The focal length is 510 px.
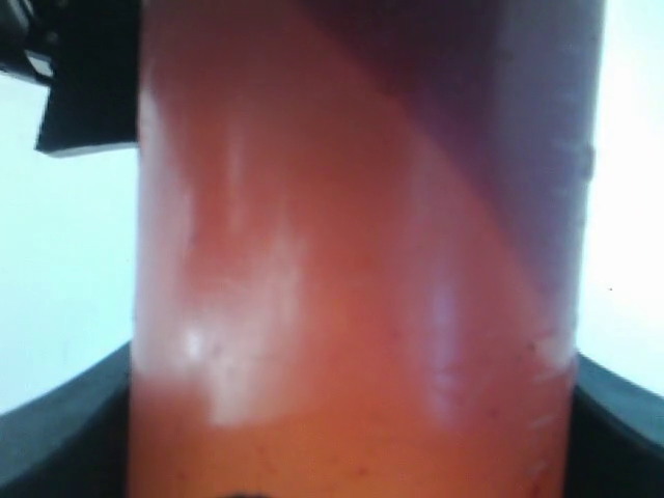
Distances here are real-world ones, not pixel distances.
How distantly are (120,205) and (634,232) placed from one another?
1.113 ft

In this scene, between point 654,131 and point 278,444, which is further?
point 654,131

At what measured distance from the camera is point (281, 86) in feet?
0.199

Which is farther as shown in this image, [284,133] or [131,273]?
[131,273]

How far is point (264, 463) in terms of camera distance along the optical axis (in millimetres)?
63

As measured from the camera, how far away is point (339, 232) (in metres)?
0.061

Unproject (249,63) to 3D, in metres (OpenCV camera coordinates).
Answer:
(-0.010, -0.020, 0.062)

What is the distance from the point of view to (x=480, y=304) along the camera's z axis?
0.064 metres

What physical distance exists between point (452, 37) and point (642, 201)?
25.7 centimetres

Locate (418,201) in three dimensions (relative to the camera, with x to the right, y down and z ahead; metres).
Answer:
(0.010, -0.003, 0.061)

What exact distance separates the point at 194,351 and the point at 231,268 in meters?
0.013

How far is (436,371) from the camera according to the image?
63 mm

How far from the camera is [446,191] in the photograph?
0.061 meters

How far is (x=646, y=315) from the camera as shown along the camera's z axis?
34.7 centimetres

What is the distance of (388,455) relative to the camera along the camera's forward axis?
0.062 meters

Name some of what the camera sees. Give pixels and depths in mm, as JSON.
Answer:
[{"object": "bottle", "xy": [353, 260], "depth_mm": 61}]

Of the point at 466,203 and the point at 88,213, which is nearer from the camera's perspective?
the point at 466,203
